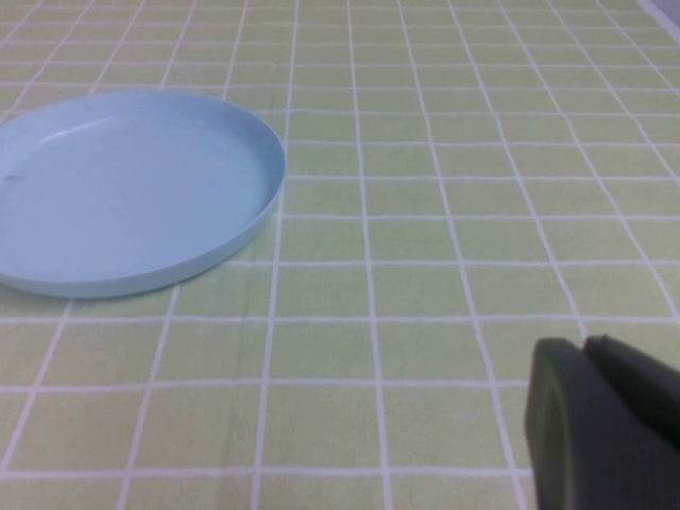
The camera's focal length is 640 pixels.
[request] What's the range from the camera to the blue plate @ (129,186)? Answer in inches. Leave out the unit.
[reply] 16.0
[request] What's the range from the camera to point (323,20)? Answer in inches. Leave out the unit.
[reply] 24.1
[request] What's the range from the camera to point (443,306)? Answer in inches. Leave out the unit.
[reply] 13.1
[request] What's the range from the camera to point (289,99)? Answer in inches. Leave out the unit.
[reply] 19.6
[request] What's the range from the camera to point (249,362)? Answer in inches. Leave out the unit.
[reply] 11.9
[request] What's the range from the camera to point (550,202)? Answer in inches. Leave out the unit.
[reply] 15.9
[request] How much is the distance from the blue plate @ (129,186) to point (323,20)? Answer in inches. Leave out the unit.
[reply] 11.8
